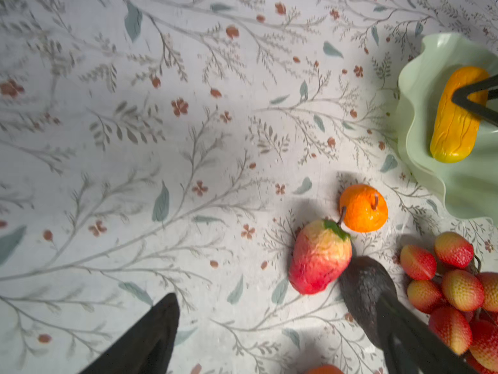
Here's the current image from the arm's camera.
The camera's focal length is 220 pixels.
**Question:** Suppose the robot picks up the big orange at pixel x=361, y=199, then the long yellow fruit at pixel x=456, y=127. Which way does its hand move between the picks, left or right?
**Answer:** right

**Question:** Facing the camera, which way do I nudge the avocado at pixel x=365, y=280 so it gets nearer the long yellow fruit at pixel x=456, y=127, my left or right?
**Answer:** left

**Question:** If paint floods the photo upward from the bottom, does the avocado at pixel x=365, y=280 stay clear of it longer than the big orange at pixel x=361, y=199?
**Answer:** no

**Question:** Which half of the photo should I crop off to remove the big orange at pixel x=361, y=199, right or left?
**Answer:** right

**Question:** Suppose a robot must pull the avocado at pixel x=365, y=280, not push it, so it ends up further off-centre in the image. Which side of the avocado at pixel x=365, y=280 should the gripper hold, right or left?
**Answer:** right

